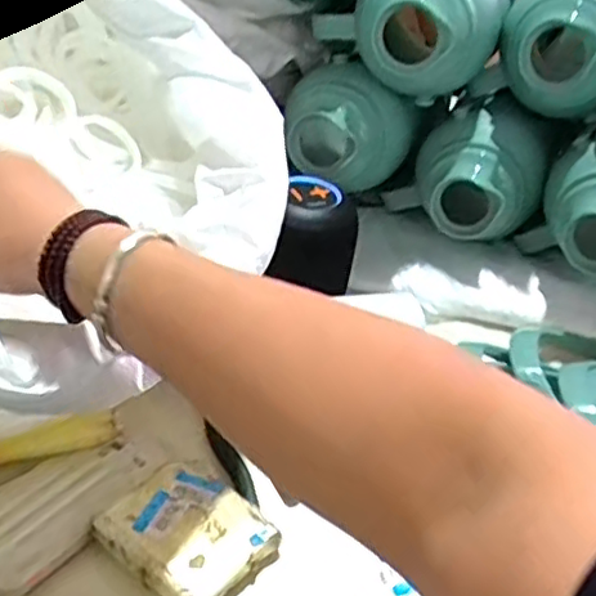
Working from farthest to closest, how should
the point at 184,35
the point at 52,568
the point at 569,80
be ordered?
1. the point at 569,80
2. the point at 184,35
3. the point at 52,568

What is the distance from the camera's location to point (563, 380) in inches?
26.65

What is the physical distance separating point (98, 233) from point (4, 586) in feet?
0.86

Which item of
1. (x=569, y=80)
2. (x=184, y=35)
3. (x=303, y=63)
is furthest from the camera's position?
(x=303, y=63)

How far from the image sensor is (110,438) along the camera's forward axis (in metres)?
0.55

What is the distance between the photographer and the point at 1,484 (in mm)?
544

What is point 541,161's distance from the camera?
2.690ft

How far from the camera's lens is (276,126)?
0.55 metres

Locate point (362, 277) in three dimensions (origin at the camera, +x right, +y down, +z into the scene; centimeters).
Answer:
(7.0, -2.3, 81.6)

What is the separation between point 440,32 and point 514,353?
0.31 meters

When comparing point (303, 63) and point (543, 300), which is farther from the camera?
point (303, 63)

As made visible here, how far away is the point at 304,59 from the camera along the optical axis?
2.838 feet

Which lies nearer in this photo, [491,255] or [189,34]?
[189,34]

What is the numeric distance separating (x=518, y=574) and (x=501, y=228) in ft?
1.99

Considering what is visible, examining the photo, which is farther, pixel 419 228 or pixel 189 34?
pixel 419 228

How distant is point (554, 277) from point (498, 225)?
8.0cm

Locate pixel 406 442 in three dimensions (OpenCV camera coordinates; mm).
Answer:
(39, 52, 270)

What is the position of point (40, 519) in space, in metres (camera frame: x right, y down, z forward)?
(-0.168, 0.144, 0.504)

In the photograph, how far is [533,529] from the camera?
0.24m

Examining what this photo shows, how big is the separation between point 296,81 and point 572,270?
1.292ft

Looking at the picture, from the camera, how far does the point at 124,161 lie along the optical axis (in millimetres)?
602

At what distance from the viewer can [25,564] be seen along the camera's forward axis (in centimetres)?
48.8

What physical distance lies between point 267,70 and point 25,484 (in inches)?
19.87
